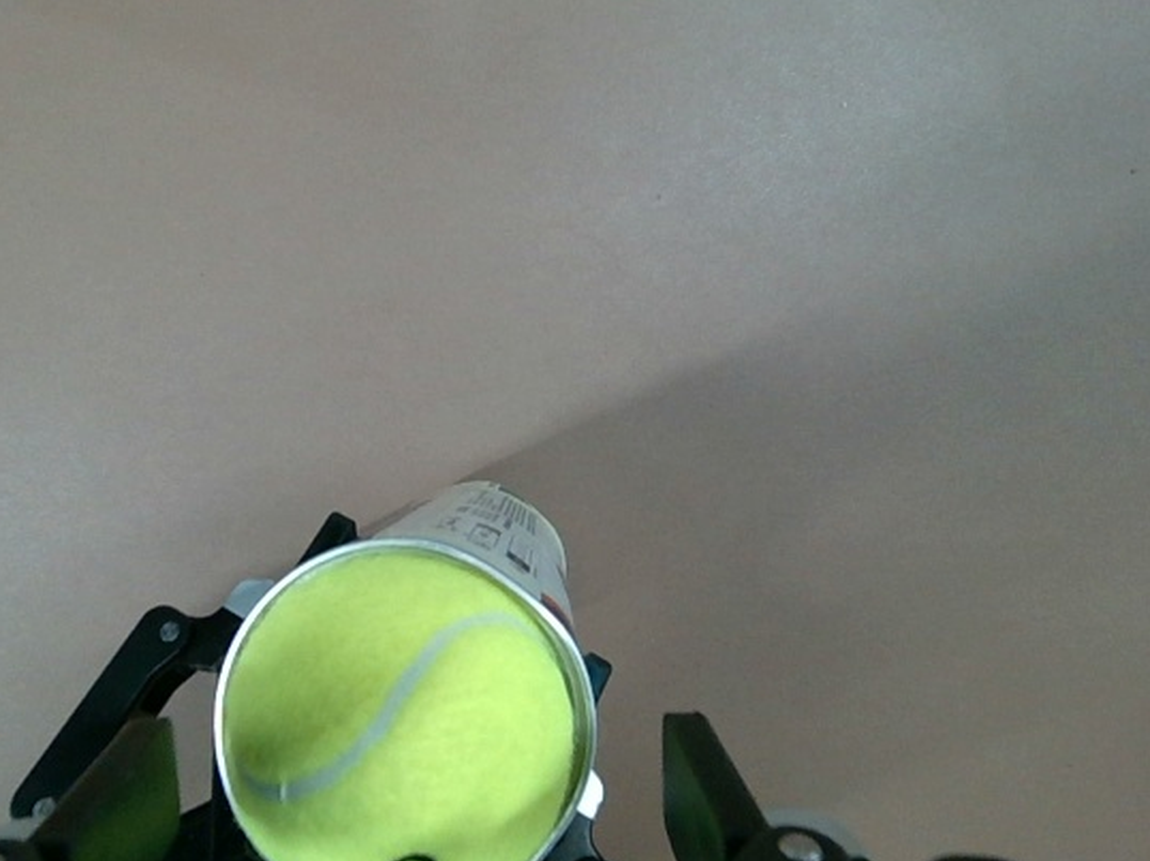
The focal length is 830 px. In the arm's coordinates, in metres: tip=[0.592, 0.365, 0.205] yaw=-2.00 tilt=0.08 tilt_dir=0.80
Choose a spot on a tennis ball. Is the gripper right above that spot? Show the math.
Tennis ball: at (396, 723)
Spot straight below the gripper: (420, 729)
Gap right in the image ≈ -0.003 m
Gap up in the image ≈ 0.006 m
Image right, in the arm's axes = (cos(yaw), sin(yaw)) = (cos(-2.00), sin(-2.00)) = (-0.416, -0.909)
Image up, in the arm's axes = (-sin(yaw), cos(yaw)) = (0.909, -0.416)
Move = gap right × image right + gap up × image up = -0.003 × (-0.416, -0.909) + 0.006 × (0.909, -0.416) = (0.007, 0.000) m
Goal = tip + move = (0.592, 0.365) + (0.007, 0.000) = (0.599, 0.365) m
Length of the move = √(0.007² + 0.000²) = 0.007 m
Lined up (within 0.02 m)? 0.007 < 0.02, so yes
